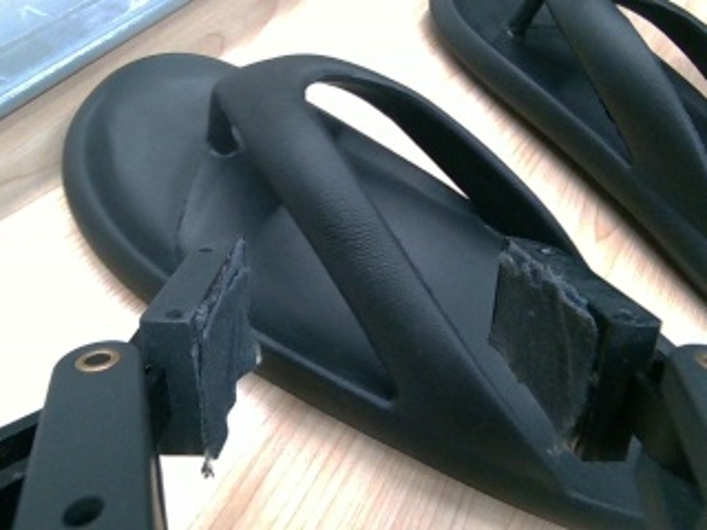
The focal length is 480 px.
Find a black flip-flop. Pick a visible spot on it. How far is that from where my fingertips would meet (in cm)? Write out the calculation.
Where the fingertips would meet: pixel (368, 292), depth ≈ 11.2 cm
Black flip-flop: pixel (208, 160), depth ≈ 19.7 cm
Forward = object depth - fingertip depth = 19.7 - 11.2 = 8.5 cm
Right of the fingertips ≈ -5.8 cm
Down from the fingertips ≈ -4.9 cm
Distance = sqrt(forward^2 + right^2 + down^2) = sqrt(8.5^2 + (-5.8)^2 + (-4.9)^2) = 11.4 cm
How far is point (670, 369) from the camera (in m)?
0.07
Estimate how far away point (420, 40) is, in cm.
28.6
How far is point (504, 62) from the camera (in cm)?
26.3
